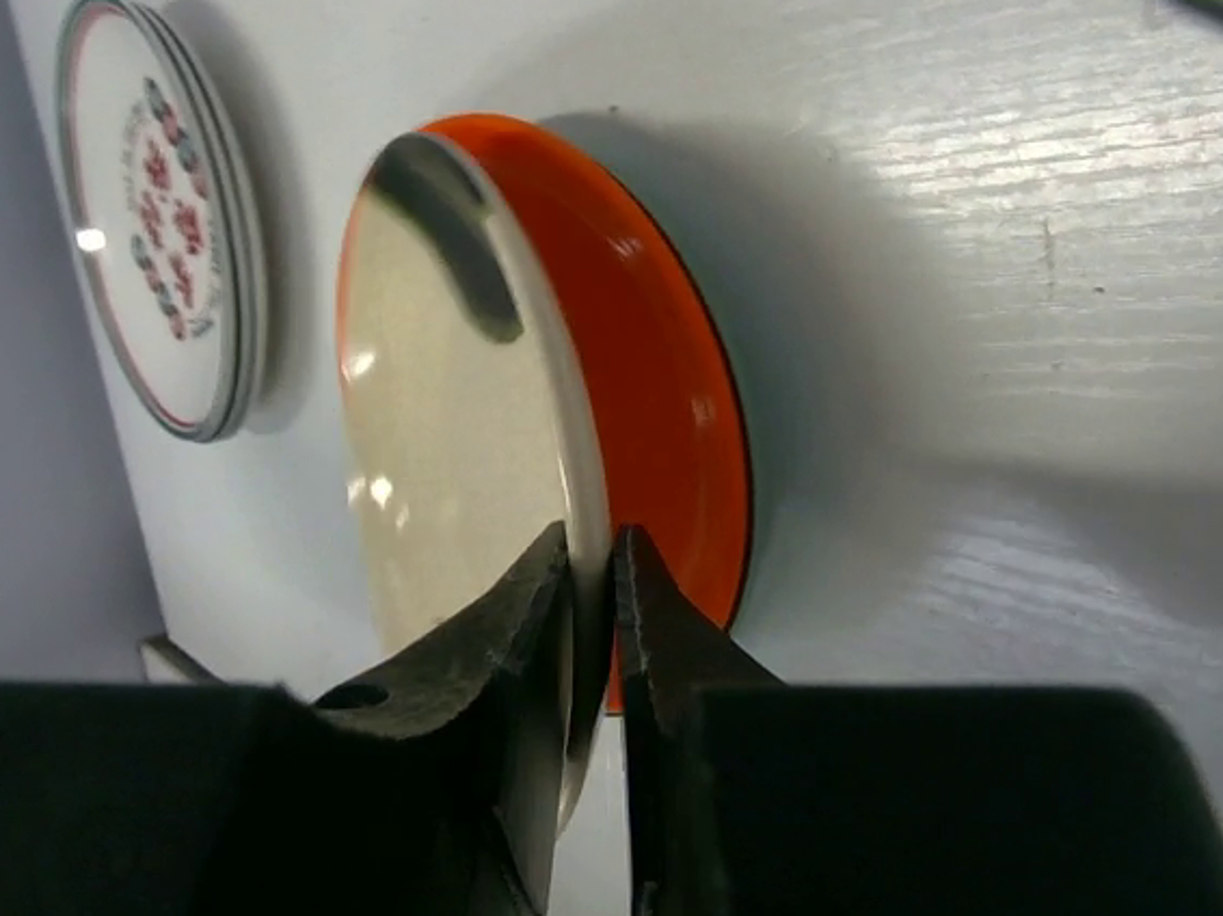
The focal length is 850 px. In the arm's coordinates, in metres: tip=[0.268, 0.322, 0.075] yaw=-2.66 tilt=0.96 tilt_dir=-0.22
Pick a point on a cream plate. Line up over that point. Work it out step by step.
Cream plate: pixel (467, 405)
Going straight down, the gripper lands at: (691, 510)
Offset right in the image ~ -0.058 m
Offset up in the image ~ 0.011 m
Image right, in the arm's axes = (cos(yaw), sin(yaw)) = (cos(-2.66), sin(-2.66)) = (-0.886, -0.463)
Image up, in the arm's axes = (-sin(yaw), cos(yaw)) = (0.463, -0.886)
Move = offset right * image right + offset up * image up = -0.058 * (-0.886, -0.463) + 0.011 * (0.463, -0.886) = (0.056, 0.017) m
New position = tip + move = (0.268, 0.322) + (0.056, 0.017) = (0.324, 0.339) m
Length of the move = sqrt(0.056**2 + 0.017**2) = 0.059 m
Already lined up (within 0.02 m)? 0.059 >= 0.02, so no
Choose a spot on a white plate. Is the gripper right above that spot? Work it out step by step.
White plate: pixel (141, 195)
Going straight down, the gripper lands at: (691, 510)
Offset right in the image ~ -0.329 m
Offset up in the image ~ 0.051 m
Image right, in the arm's axes = (cos(yaw), sin(yaw)) = (cos(-2.66), sin(-2.66)) = (-0.886, -0.463)
Image up, in the arm's axes = (-sin(yaw), cos(yaw)) = (0.463, -0.886)
Move = offset right * image right + offset up * image up = -0.329 * (-0.886, -0.463) + 0.051 * (0.463, -0.886) = (0.315, 0.107) m
New position = tip + move = (0.268, 0.322) + (0.315, 0.107) = (0.583, 0.429) m
Length of the move = sqrt(0.315**2 + 0.107**2) = 0.333 m
Lined up (within 0.02 m)? 0.333 >= 0.02, so no
